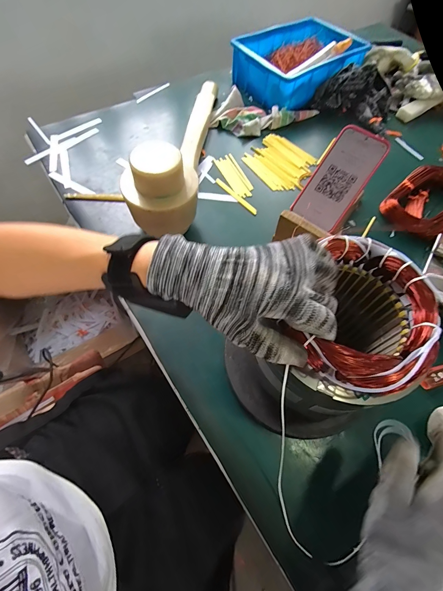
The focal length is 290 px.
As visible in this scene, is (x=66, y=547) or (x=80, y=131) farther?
(x=80, y=131)

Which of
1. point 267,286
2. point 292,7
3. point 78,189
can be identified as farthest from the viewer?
point 292,7

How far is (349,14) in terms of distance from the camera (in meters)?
1.384

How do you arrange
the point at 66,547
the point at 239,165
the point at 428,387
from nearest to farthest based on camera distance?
1. the point at 66,547
2. the point at 428,387
3. the point at 239,165

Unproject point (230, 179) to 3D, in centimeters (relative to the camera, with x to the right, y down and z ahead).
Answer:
(1.7, -22.5, 55.5)

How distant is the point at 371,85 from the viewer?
0.691 m

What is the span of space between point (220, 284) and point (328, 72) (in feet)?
2.348

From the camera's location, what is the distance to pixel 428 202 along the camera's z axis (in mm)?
549

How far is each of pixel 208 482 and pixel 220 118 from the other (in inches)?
28.31

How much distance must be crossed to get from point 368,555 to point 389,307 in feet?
0.664

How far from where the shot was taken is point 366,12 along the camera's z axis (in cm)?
137.9

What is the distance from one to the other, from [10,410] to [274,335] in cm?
57.5

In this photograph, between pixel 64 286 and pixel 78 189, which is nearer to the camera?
pixel 64 286

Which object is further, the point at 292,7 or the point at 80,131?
the point at 292,7

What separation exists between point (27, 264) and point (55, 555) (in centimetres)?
24.0

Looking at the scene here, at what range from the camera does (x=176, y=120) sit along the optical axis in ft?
2.163

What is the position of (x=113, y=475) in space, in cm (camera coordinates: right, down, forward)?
(-15.8, 26.4, 42.0)

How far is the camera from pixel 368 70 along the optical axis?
64.8 cm

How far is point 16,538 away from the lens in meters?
0.206

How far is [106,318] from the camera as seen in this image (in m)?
0.972

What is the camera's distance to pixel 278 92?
628mm

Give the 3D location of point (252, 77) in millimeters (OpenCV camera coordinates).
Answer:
(73, -506, 664)

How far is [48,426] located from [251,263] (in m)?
0.431
